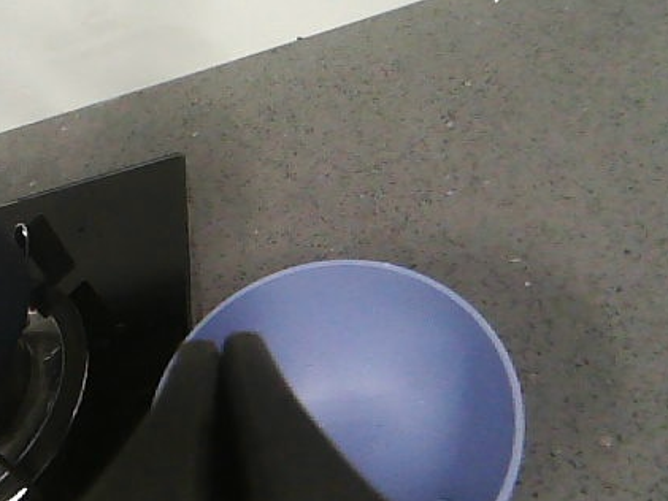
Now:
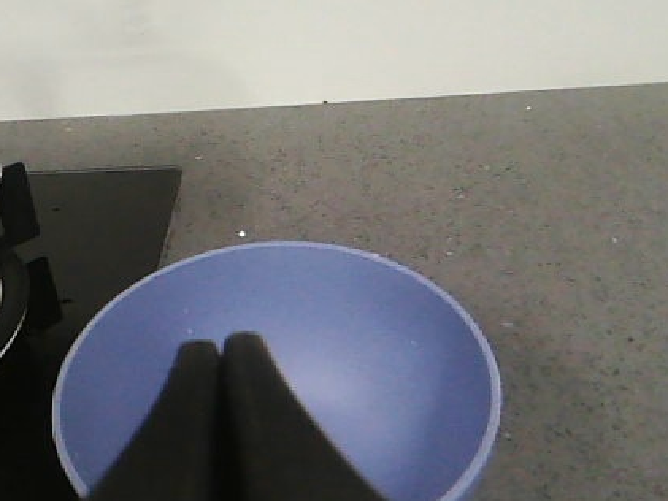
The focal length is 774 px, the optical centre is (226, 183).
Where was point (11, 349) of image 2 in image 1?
[88, 382]
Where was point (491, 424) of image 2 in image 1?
[518, 430]
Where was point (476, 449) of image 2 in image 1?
[511, 454]
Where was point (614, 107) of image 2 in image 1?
out of view
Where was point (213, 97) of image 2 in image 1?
[191, 61]
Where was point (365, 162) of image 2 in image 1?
[352, 103]
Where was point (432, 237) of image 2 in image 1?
[431, 177]
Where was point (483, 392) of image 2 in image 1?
[507, 391]
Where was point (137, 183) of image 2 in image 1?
[145, 179]
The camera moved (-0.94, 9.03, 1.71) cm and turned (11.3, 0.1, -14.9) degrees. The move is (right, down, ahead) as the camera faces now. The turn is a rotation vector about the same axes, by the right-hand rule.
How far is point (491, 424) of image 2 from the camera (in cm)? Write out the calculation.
In image 1: (518, 430)
Lens distortion: small
Without the rotation = (518, 430) rotated by (-11.3, -0.1, 14.9) degrees = (444, 687)
Parallax in y = 687 − 424 = 263 px
Pixels from centre = 687 − 183 = 504 px
Depth = (focal length × move down − pixels from centre × move ahead) / parallax = (774 × 9.03 − 504 × 1.71) / 263 = (6989.22 − 861.84) / 263 = 6127.38 / 263 = 23.3 cm
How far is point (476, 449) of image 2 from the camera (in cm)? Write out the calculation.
In image 1: (511, 454)
Lens distortion: small
Without the rotation = (511, 454) rotated by (-11.3, -0.1, 14.9) degrees = (431, 713)
Parallax in y = 713 − 449 = 264 px
Pixels from centre = 713 − 183 = 530 px
Depth = (focal length × move down − pixels from centre × move ahead) / parallax = (774 × 9.03 − 530 × 1.71) / 264 = (6989.22 − 906.3) / 264 = 6082.92 / 264 = 23.0 cm
